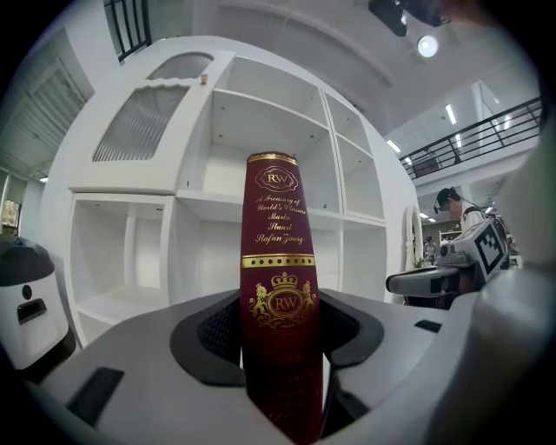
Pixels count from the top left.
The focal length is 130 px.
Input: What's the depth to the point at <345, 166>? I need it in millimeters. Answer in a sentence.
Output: The depth of the point at <345, 166> is 590 millimeters.
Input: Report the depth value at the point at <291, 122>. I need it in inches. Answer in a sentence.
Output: The point at <291, 122> has a depth from the camera of 14.7 inches.
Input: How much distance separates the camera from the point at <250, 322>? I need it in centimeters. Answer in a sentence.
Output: Looking through the camera, the point at <250, 322> is about 7.2 centimeters away.
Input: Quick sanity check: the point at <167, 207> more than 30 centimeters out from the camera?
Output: No.
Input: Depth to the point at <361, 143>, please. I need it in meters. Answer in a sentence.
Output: From the viewpoint of this photo, the point at <361, 143> is 0.547 meters away.
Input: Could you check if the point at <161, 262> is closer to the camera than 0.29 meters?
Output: Yes.
